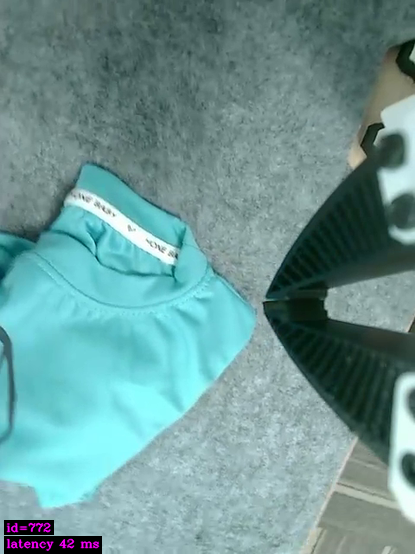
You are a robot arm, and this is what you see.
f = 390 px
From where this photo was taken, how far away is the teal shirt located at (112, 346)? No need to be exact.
It's 21 cm away.
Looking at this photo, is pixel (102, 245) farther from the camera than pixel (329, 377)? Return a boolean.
true
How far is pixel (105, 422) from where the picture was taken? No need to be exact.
Somewhere near 20 cm.
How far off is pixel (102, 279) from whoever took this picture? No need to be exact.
Roughly 21 cm.
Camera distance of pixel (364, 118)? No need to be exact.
Roughly 24 cm.
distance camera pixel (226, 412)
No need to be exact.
Maybe 26 cm.
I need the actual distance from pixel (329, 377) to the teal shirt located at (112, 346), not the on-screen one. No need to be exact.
My estimate is 14 cm.
